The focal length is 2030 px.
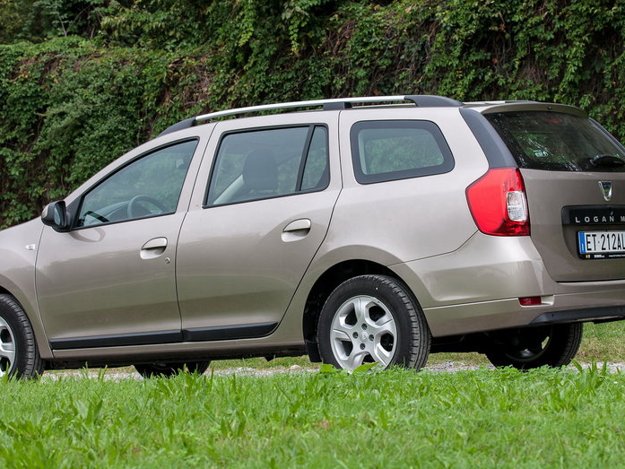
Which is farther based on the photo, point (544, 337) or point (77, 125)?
point (77, 125)

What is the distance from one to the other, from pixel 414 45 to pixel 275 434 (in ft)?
79.3

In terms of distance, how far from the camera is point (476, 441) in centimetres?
737

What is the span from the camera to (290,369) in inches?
695

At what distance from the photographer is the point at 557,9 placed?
29.2m

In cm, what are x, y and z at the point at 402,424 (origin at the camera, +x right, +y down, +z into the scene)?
(35, 74, 796)

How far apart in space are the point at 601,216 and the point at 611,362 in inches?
172

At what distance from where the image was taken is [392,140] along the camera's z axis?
40.8ft

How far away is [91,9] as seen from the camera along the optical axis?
186ft

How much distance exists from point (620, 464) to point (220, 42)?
30927mm

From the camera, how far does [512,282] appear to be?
1106 centimetres

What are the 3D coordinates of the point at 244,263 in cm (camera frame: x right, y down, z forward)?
(-43, 18, 1269)

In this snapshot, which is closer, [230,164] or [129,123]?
[230,164]

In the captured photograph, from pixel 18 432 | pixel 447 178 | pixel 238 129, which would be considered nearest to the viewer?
pixel 18 432

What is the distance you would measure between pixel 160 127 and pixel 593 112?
1076 centimetres

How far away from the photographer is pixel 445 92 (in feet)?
101

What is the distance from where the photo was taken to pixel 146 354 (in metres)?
13.7

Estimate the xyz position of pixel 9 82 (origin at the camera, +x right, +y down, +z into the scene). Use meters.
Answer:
(-5.96, -3.00, 39.91)

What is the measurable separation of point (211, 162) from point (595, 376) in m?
4.35

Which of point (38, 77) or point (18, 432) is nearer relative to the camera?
point (18, 432)

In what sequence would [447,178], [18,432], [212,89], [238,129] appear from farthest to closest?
1. [212,89]
2. [238,129]
3. [447,178]
4. [18,432]

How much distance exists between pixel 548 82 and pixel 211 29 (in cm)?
1075

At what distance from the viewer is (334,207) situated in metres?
12.2
